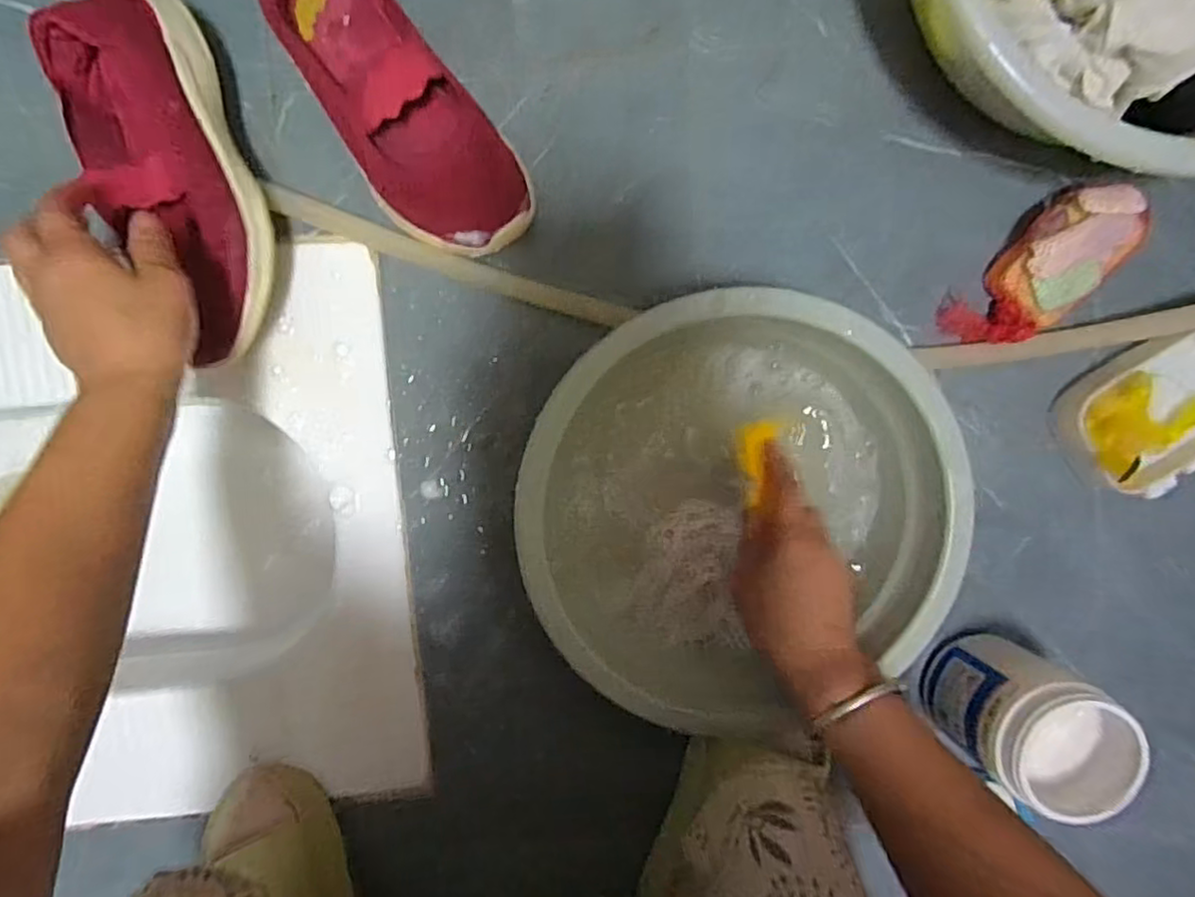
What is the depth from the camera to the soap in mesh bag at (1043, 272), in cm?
47.3
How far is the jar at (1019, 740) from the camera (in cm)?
47.1
